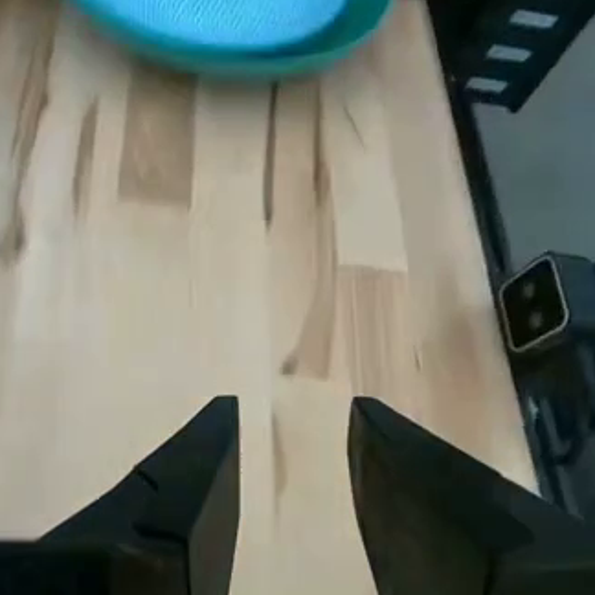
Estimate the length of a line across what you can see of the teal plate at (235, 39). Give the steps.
Real size: about 17.8 cm
Edges: (101, 31), (373, 31)
Apparent size = 373 - 101 = 272 px
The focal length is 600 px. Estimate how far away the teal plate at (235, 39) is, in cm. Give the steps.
Depth = focal length * real size / apparent size = 600 * 17.8 / 272 = 39.3 cm
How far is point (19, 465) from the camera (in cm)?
27.3
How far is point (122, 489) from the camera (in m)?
0.070
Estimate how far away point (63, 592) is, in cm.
3.5
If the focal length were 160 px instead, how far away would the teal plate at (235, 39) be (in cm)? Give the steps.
Depth = focal length * real size / apparent size = 160 * 17.8 / 272 = 10.5 cm
